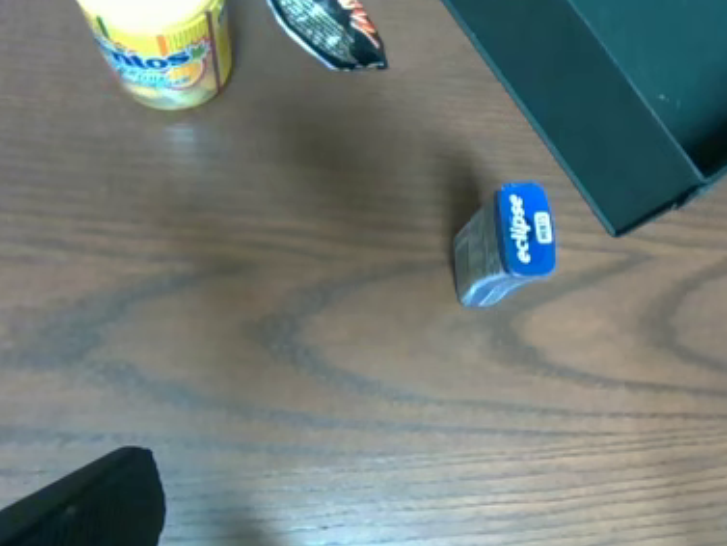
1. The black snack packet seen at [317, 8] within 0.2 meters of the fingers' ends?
nope
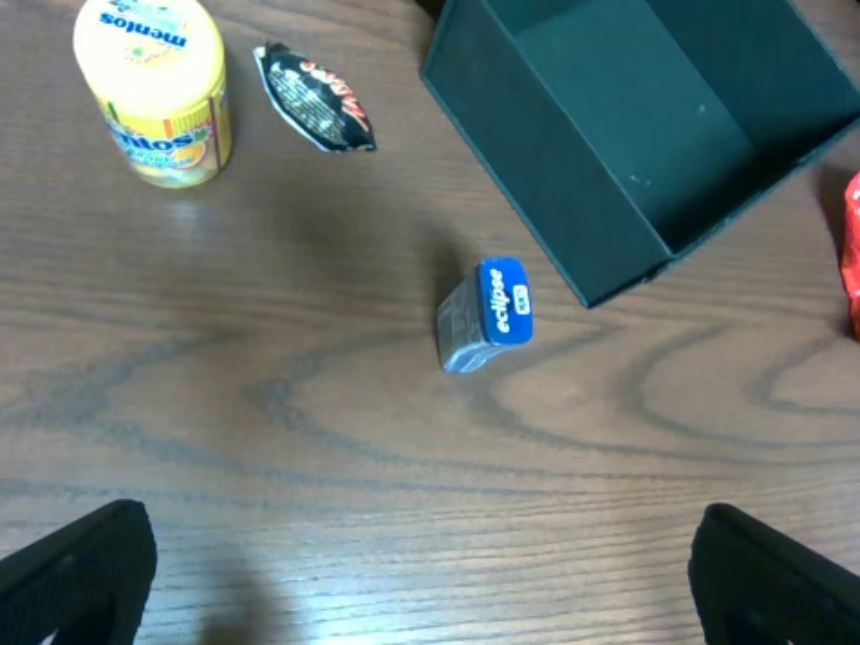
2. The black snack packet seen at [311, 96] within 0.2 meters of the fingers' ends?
nope
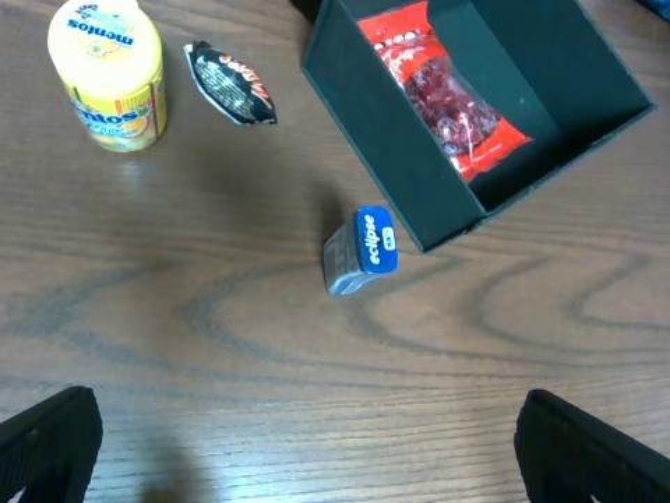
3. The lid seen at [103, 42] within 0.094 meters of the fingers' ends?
nope
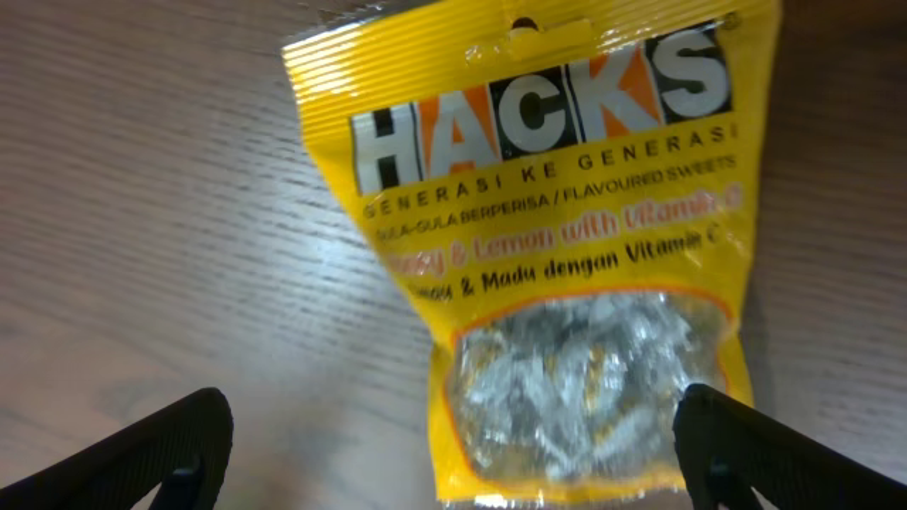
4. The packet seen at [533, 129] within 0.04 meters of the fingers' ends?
nope
